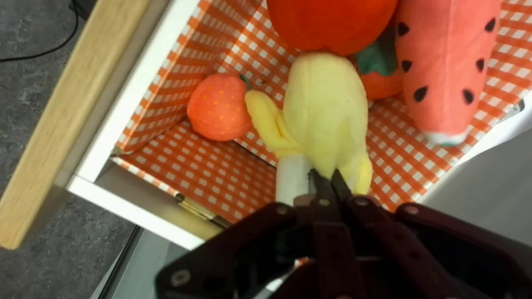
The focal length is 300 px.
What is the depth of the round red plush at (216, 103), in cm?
22.7
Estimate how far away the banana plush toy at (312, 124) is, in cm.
17.8
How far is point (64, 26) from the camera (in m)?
0.889
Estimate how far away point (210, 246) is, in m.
0.100
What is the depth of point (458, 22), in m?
0.155
